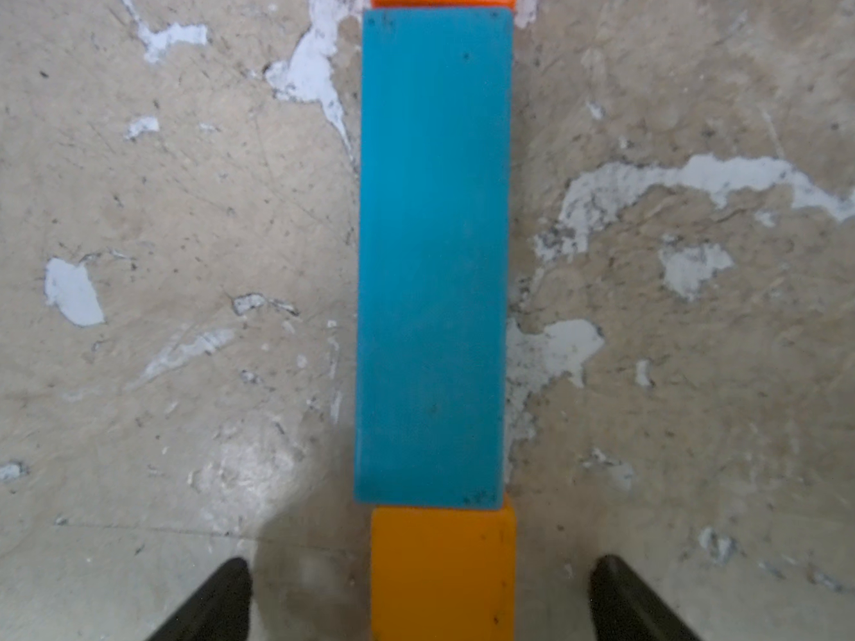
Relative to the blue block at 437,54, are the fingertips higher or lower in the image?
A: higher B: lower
B
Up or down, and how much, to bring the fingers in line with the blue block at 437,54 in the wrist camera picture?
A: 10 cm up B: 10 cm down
A
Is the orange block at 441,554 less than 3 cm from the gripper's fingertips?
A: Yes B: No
A
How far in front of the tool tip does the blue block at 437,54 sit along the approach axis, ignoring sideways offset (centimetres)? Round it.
4 cm
